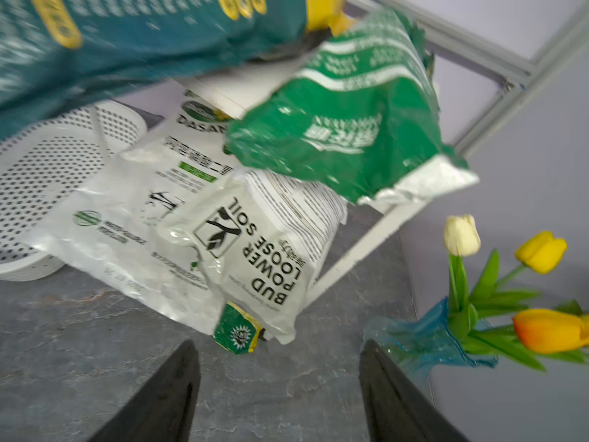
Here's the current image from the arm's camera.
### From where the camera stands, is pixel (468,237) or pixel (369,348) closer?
Pixel (369,348)

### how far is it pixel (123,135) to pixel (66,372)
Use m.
0.399 m

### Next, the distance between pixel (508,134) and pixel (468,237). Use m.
0.409 m

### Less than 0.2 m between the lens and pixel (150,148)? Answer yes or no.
No

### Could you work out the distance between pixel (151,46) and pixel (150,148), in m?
0.197 m

